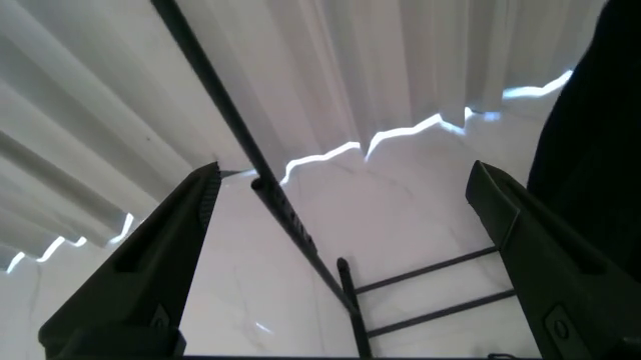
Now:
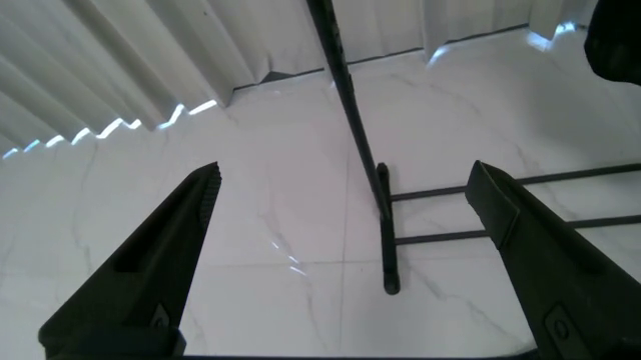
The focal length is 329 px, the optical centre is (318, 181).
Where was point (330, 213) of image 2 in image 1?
[303, 315]
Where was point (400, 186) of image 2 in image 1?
[361, 279]
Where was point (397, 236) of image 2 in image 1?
[367, 330]
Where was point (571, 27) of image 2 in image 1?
[470, 113]
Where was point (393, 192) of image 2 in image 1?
[356, 286]
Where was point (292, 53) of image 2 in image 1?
[239, 155]
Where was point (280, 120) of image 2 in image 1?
[237, 221]
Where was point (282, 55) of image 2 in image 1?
[227, 156]
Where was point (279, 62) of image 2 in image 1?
[226, 162]
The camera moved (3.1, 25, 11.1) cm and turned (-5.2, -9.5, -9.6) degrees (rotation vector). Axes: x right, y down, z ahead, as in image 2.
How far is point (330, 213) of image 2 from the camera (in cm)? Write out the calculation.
Match in image 1: (303, 315)
Lens distortion: small
Corrected for the turn = (303, 315) rotated by (5.2, 9.5, 9.6) degrees = (338, 282)
Shift in y = 282 - 213 = 69 px
Pixels from centre = 282 - 181 = 101 px
Depth = (focal length * move down - pixels from centre * move ahead) / shift = (329 * 25 - 101 * 11.1) / 69 = (8225 - 1121.1) / 69 = 7103.9 / 69 = 103.0 cm
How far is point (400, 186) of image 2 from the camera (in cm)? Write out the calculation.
Match in image 1: (361, 279)
Lens distortion: small
Corrected for the turn = (361, 279) rotated by (5.2, 9.5, 9.6) degrees = (401, 260)
Shift in y = 260 - 186 = 74 px
Pixels from centre = 260 - 181 = 79 px
Depth = (focal length * move down - pixels from centre * move ahead) / shift = (329 * 25 - 79 * 11.1) / 74 = (8225 - 876.9) / 74 = 7348.1 / 74 = 99.3 cm
